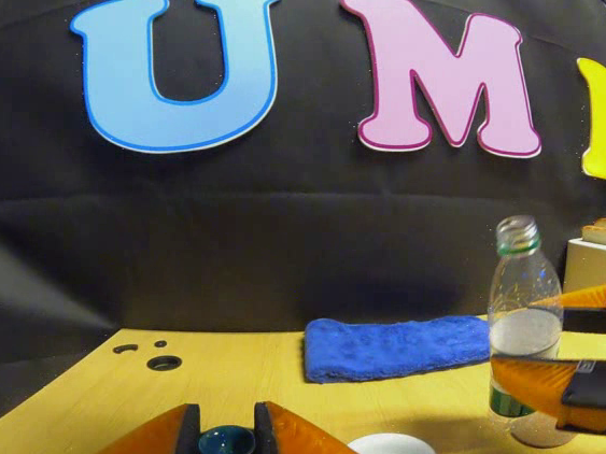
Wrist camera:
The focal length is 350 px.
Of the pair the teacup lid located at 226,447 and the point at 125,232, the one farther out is the point at 125,232.
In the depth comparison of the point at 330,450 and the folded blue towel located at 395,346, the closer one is the point at 330,450.
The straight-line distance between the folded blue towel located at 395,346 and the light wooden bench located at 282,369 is 18 cm.
